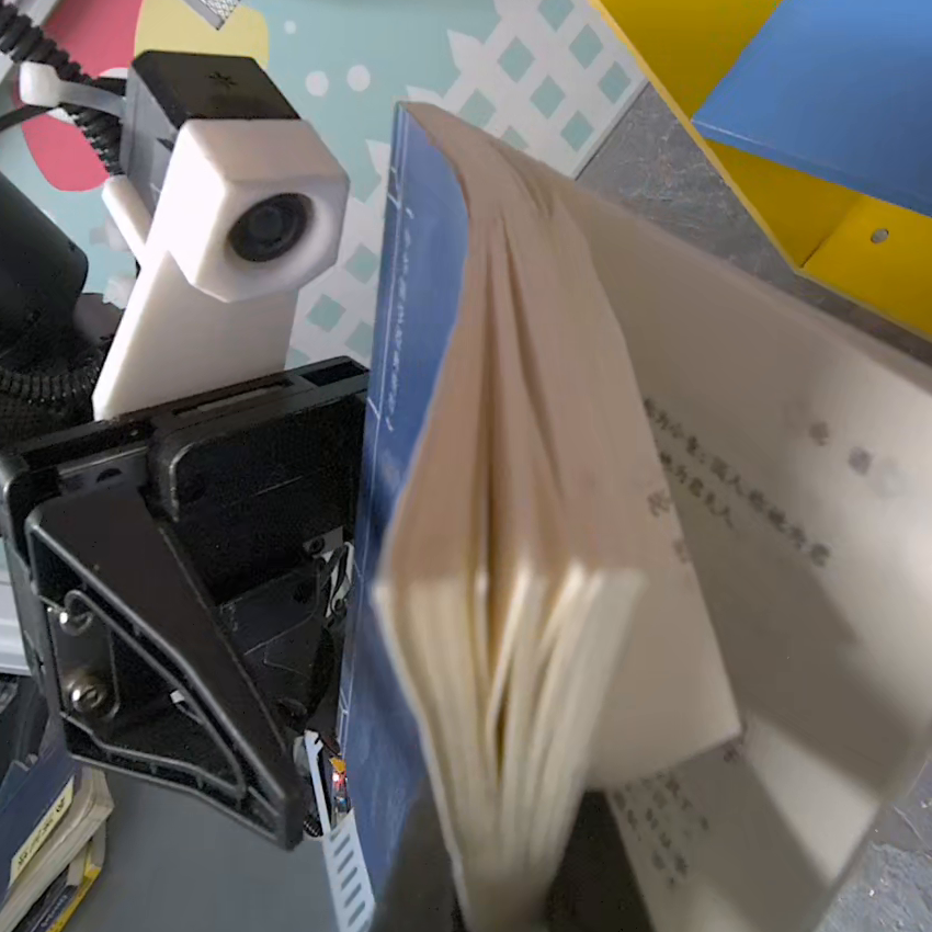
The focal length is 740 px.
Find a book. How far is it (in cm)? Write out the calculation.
Pixel: (863, 506)
Opposite edges: (451, 861), (757, 281)
Apparent span = √((757 − 451)² + (861 − 281)²) = 656 px
True span ≈ 6.8 cm
Distance = focal length × true span ÷ apparent span = 740 × 6.8 ÷ 656 = 7.7 cm
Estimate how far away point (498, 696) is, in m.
0.07
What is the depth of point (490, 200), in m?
0.11
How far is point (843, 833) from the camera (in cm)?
8.4
